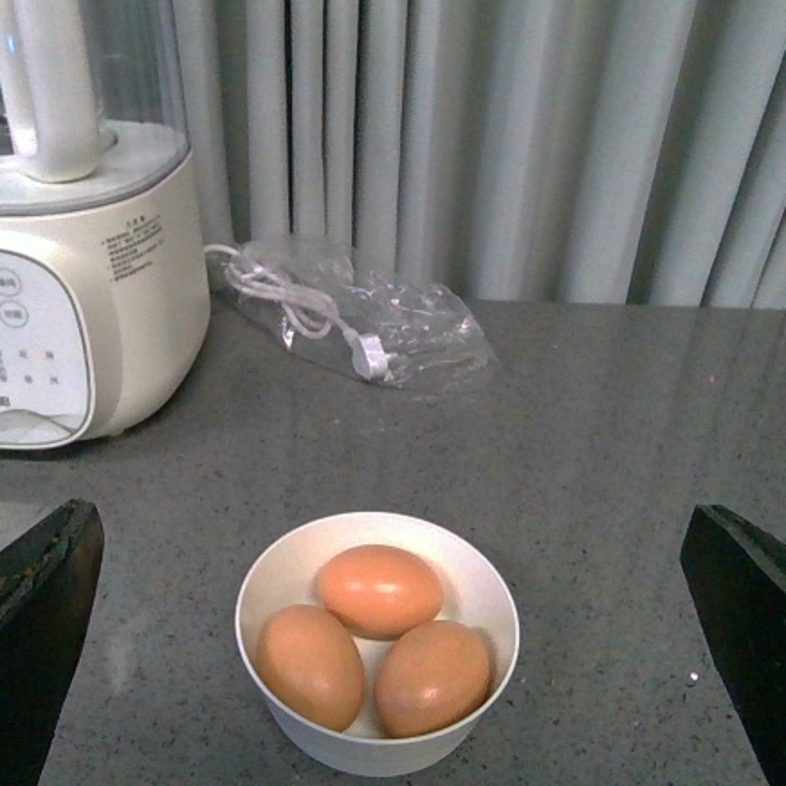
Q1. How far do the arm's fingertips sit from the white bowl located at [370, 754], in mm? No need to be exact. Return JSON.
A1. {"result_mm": 207}

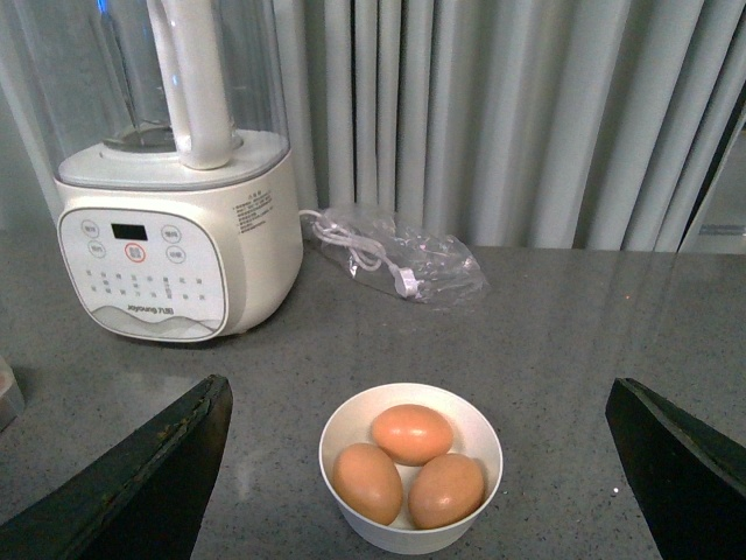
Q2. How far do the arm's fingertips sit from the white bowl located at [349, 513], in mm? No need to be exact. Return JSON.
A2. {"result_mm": 207}

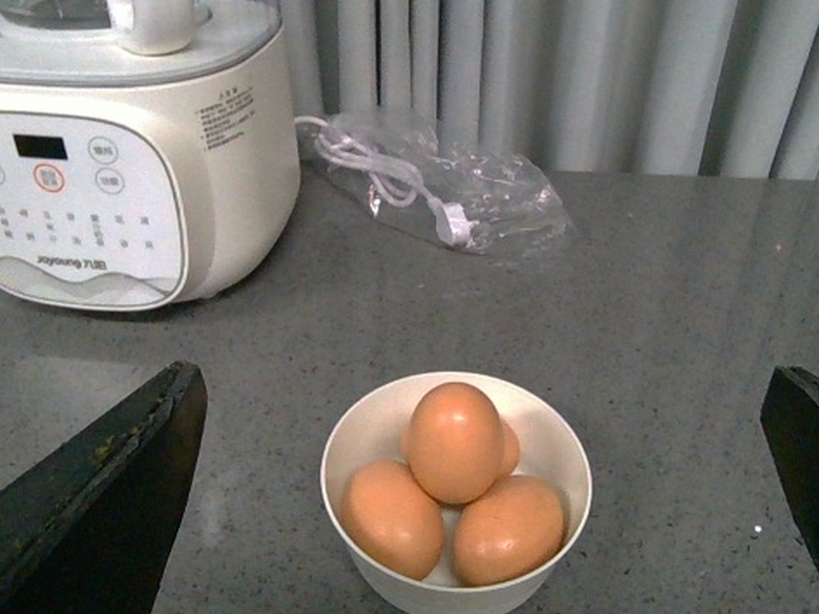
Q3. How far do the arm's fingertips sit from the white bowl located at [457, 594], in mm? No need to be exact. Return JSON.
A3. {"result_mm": 197}

